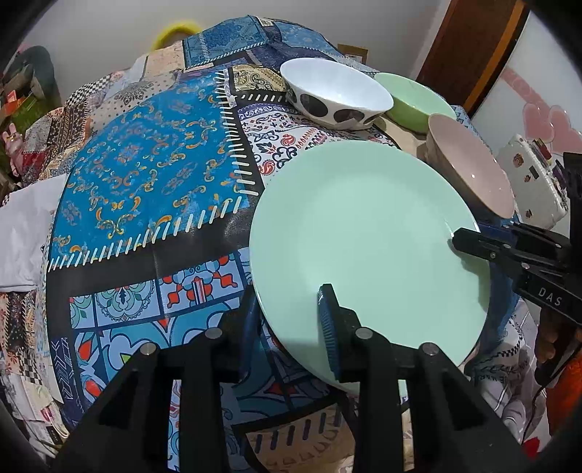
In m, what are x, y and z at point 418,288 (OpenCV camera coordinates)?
(0.088, 0.037, 0.135)

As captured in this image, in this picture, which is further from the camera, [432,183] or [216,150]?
[216,150]

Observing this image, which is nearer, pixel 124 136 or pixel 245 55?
pixel 124 136

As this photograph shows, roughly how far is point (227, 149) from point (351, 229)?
133mm

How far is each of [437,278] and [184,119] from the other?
1.011 ft

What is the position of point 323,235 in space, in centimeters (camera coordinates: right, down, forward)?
(2.0, 0.0, 14.2)

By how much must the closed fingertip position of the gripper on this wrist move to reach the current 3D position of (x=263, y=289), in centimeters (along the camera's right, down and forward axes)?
(-1.4, -0.7, -2.0)

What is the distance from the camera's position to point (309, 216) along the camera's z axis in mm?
143

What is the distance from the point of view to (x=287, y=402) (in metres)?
0.106

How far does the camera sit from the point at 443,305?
0.423 feet

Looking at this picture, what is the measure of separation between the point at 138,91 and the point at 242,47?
327mm

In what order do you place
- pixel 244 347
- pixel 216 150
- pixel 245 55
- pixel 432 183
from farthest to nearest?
1. pixel 245 55
2. pixel 216 150
3. pixel 432 183
4. pixel 244 347

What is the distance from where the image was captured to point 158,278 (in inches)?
5.58

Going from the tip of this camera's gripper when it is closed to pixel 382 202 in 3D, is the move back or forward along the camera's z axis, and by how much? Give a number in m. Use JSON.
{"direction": "forward", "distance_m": 0.031}

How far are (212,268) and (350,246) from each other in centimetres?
9.4

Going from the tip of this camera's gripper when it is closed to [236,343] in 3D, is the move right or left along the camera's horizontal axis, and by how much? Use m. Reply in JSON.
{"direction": "left", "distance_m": 0.020}

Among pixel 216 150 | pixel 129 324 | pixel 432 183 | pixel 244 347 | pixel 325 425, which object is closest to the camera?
pixel 244 347

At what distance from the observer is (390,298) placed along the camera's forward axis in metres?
0.131

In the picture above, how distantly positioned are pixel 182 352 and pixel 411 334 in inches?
5.09

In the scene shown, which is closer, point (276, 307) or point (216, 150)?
point (276, 307)

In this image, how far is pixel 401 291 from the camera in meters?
0.134

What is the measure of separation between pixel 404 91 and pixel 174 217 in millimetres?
407

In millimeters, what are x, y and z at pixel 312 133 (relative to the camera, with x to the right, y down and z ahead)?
(21, -103, 208)

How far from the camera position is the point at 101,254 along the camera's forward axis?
0.139 meters

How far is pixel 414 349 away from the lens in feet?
0.219

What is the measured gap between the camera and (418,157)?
227mm

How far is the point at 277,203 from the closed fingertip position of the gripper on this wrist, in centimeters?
5.5
